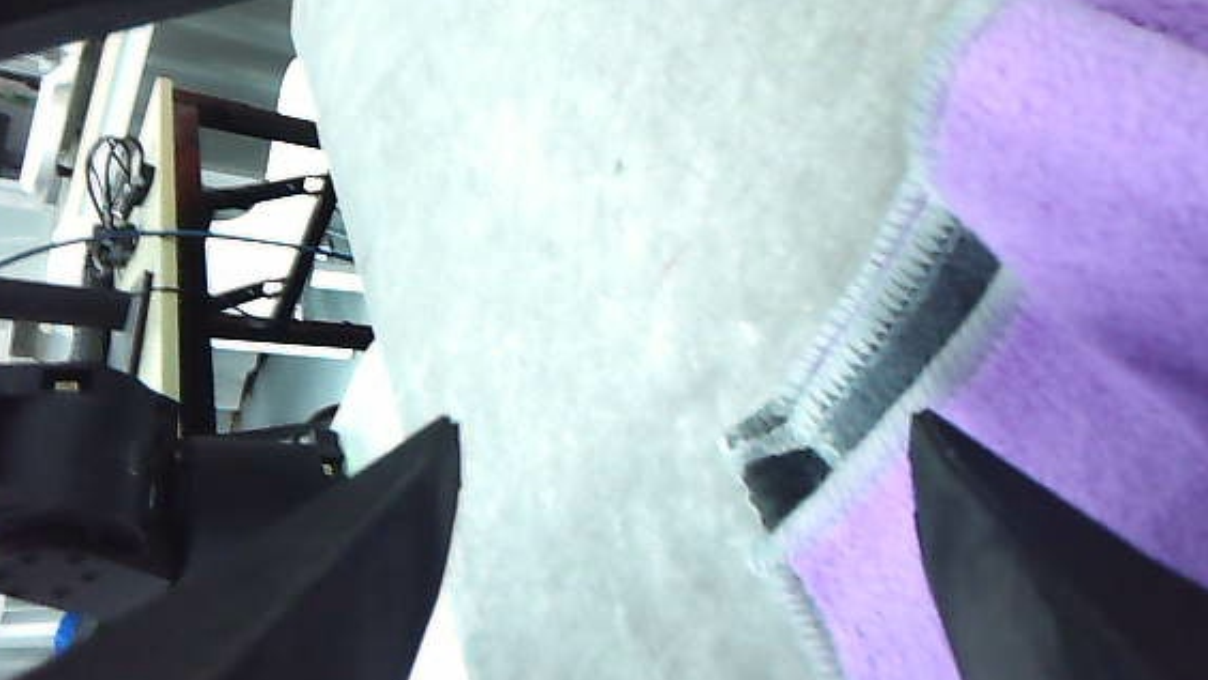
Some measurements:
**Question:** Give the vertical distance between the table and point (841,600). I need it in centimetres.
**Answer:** 2.2

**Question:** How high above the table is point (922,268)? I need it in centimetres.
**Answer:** 1.6

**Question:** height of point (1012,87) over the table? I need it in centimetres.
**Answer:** 2.8

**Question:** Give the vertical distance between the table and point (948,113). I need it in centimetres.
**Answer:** 2.8

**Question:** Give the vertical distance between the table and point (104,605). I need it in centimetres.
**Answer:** 8.2

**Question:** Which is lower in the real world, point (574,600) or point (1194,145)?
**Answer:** point (574,600)

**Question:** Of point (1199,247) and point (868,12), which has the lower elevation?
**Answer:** point (868,12)

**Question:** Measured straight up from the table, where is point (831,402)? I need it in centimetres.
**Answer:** 1.8

